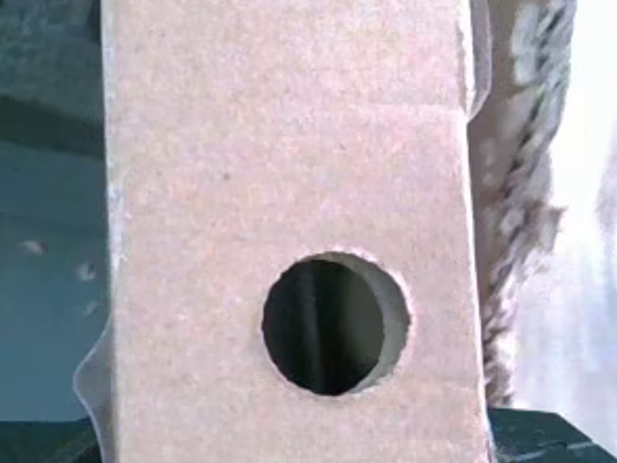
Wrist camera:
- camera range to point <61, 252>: 0.50 m
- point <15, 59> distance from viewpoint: 0.42 m
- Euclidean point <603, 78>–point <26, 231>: 0.81 m
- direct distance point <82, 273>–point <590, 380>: 0.75 m
